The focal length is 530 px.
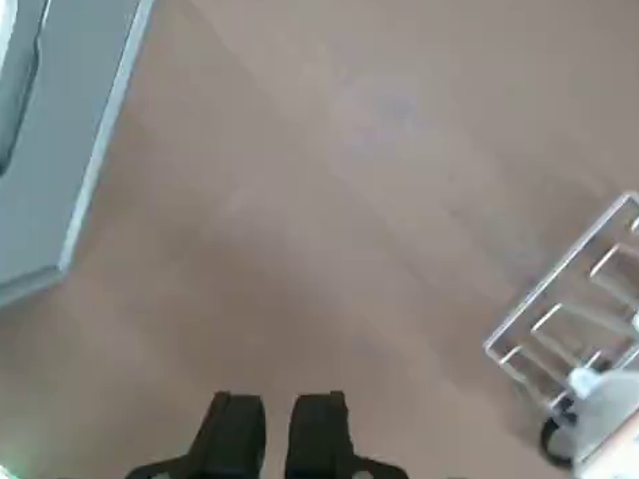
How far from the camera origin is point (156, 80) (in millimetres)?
556

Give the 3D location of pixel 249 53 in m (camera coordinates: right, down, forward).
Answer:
(-0.073, -0.194, 0.550)

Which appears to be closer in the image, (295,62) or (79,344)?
(295,62)

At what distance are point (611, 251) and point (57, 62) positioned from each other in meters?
0.571

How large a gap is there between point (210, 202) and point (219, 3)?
0.676ft

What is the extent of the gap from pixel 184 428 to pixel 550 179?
49.8cm

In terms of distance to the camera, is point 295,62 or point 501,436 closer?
point 295,62

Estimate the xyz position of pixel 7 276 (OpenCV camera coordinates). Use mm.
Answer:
(-290, 35, 479)

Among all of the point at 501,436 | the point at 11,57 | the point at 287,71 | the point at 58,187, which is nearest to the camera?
the point at 11,57

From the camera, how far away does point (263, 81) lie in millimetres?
554

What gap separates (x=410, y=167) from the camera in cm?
56.2

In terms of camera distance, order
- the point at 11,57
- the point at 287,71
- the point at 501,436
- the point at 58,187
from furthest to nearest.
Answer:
the point at 501,436 → the point at 287,71 → the point at 58,187 → the point at 11,57

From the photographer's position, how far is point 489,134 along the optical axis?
1.825ft

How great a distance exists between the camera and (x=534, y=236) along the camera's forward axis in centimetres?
56.9

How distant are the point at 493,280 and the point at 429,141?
16.8 centimetres

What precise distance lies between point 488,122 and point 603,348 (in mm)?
283

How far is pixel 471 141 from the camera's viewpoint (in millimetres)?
558

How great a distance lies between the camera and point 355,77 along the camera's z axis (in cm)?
55.1

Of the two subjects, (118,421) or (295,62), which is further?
(118,421)

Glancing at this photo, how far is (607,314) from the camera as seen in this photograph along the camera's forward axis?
57.7cm

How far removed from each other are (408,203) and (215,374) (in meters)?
0.291

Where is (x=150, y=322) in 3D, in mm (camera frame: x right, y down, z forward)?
(-192, 95, 591)

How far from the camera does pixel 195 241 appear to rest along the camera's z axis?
578mm
